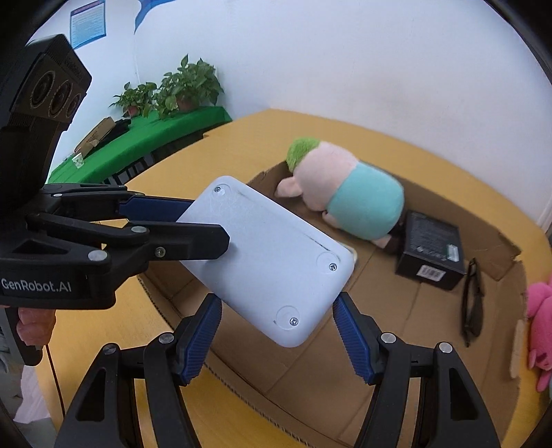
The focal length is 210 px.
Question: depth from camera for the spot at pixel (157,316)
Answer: 23.2 cm

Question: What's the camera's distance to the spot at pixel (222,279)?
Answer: 11.2 cm

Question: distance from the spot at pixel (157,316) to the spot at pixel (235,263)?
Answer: 19.9 cm

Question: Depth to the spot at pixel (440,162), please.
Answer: 50.0 cm

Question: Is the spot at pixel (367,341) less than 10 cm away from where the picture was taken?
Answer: yes

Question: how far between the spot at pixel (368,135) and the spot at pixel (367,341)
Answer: 71.0 cm

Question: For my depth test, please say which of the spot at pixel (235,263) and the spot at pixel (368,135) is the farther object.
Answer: the spot at pixel (368,135)

